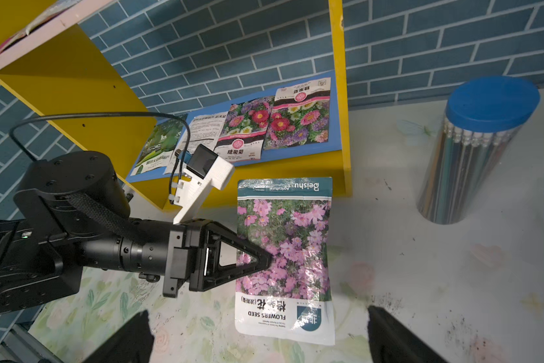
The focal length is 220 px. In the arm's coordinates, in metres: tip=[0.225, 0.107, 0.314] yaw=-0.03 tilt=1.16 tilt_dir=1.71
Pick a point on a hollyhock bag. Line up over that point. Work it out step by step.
Hollyhock bag: at (284, 305)
Where the gripper would land: (330, 360)
Gap right in the picture: about -0.025 m
Gap up in the picture: about 0.038 m
Picture right, in the arm's axes = (cos(yaw), sin(yaw)) = (cos(-0.03), sin(-0.03)) = (1.000, -0.030)
Picture up, in the arm's axes = (-sin(yaw), cos(yaw)) = (0.030, 1.000)
Move = gap right * picture right + gap up * picture up = -0.025 * (1.000, -0.030) + 0.038 * (0.030, 1.000) = (-0.024, 0.039) m
New position = tip + move = (0.225, 0.107) + (-0.024, 0.039) = (0.201, 0.146) m
Length of the move = sqrt((-0.024)^2 + 0.039^2) = 0.046 m
Already lined up (within 0.02 m)? 0.046 >= 0.02, so no
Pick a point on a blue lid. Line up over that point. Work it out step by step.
Blue lid: at (493, 104)
Where the gripper would land: (330, 360)
Gap right in the picture: about 0.219 m
Gap up in the picture: about 0.189 m
Picture right, in the arm's axes = (cos(yaw), sin(yaw)) = (cos(-0.03), sin(-0.03)) = (1.000, -0.030)
Picture up, in the arm's axes = (-sin(yaw), cos(yaw)) = (0.030, 1.000)
Move = gap right * picture right + gap up * picture up = 0.219 * (1.000, -0.030) + 0.189 * (0.030, 1.000) = (0.225, 0.182) m
New position = tip + move = (0.225, 0.107) + (0.225, 0.182) = (0.450, 0.289) m
Length of the move = sqrt(0.225^2 + 0.182^2) = 0.289 m
Already lined up (within 0.02 m)? 0.289 >= 0.02, so no
